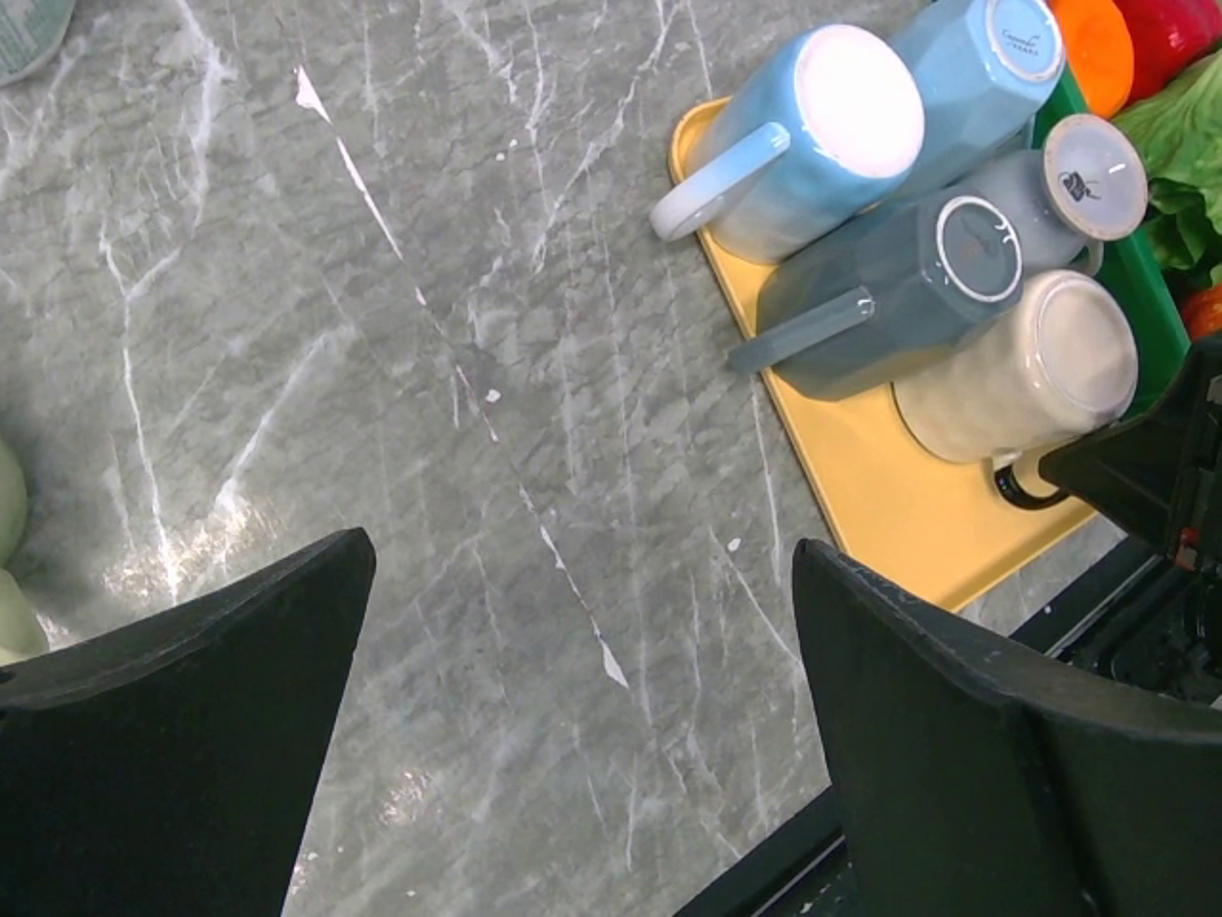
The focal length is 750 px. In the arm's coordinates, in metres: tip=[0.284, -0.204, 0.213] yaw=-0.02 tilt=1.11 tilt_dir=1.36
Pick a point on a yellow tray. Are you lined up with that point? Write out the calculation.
Yellow tray: pixel (927, 520)
Spot straight below the gripper: (445, 583)
Error right in the picture ≈ 0.267 m
Error up in the picture ≈ 0.039 m
Picture right, in the arm's axes = (cos(yaw), sin(yaw)) = (cos(-0.02), sin(-0.02)) = (1.000, -0.020)
Picture up, in the arm's axes = (-sin(yaw), cos(yaw)) = (0.020, 1.000)
Move = error right × picture right + error up × picture up = 0.267 × (1.000, -0.020) + 0.039 × (0.020, 1.000) = (0.268, 0.034) m
New position = tip + move = (0.284, -0.204) + (0.268, 0.034) = (0.552, -0.170) m
Distance to move = √(0.268² + 0.034²) = 0.270 m
Lined up (within 0.02 m)? 0.270 ≥ 0.02, so no
